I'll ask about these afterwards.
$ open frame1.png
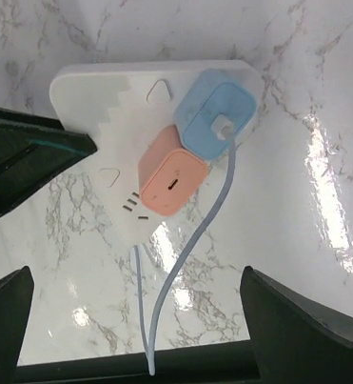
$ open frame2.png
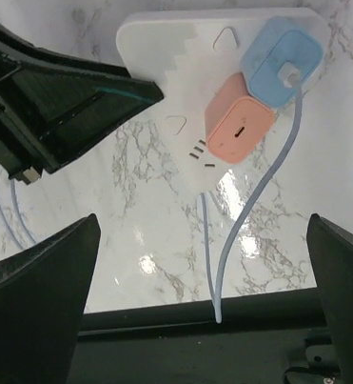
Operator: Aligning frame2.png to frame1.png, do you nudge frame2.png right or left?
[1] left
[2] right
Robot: [1] left
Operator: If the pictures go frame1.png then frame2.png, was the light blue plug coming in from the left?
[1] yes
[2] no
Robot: [1] yes
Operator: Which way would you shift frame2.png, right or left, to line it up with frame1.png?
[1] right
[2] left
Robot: [2] left
